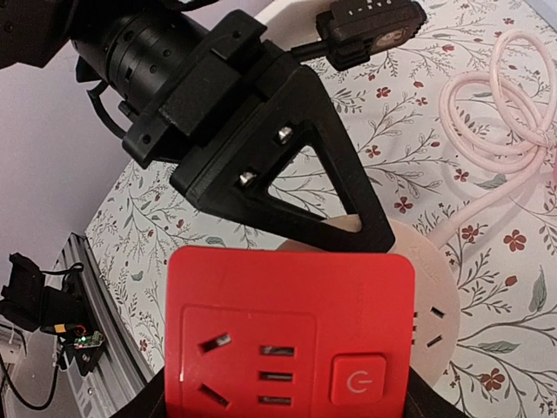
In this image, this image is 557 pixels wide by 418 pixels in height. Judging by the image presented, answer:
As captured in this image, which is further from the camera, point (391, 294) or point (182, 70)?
point (182, 70)

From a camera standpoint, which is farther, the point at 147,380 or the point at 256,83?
the point at 147,380

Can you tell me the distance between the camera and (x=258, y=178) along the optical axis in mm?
108

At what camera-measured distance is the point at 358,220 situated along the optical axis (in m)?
0.12

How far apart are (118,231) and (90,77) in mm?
311

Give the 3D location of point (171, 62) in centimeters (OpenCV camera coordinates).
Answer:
(-4.6, -6.2, 11.2)

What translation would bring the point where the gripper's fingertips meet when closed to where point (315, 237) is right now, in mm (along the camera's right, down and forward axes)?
(13, -41, 21)

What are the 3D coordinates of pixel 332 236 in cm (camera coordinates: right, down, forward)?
(2.1, 1.1, 11.4)

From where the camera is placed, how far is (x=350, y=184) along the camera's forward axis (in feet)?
0.36

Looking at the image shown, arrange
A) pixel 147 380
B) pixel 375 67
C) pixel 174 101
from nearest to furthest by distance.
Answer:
pixel 174 101, pixel 147 380, pixel 375 67

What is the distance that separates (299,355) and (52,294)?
1.399 feet

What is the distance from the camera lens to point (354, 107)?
0.29 metres

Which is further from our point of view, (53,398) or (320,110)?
(53,398)

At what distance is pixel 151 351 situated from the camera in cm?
27.2

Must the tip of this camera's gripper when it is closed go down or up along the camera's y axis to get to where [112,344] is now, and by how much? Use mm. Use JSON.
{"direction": "down", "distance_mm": 120}

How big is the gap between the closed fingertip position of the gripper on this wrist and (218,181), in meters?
0.07

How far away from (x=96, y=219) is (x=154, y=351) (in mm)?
315

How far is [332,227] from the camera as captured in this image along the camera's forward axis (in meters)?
0.11

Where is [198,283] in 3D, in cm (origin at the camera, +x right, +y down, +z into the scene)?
(-1.8, 1.7, 6.4)

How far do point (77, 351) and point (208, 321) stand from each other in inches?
16.27

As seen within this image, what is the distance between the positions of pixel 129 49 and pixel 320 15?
92 millimetres

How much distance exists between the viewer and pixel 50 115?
40.7 cm

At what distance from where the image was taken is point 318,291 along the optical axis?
0.06m

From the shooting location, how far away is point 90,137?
18.68 inches

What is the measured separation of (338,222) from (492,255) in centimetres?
13.7

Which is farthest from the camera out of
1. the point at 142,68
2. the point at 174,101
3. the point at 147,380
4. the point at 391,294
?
the point at 147,380

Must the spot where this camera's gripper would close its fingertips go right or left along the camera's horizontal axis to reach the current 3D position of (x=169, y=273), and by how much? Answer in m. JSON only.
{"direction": "left", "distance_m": 0.027}
